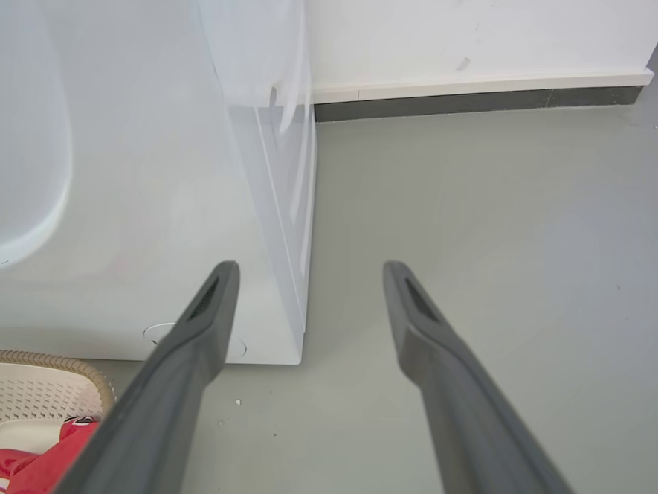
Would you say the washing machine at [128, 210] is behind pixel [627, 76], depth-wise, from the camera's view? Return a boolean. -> false
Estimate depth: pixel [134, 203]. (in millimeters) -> about 233 mm
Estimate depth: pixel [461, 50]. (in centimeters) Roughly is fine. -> about 72 cm
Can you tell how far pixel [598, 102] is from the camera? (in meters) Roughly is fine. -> about 0.79 m
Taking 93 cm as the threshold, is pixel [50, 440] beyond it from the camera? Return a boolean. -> false
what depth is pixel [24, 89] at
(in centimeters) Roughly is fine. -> about 19 cm
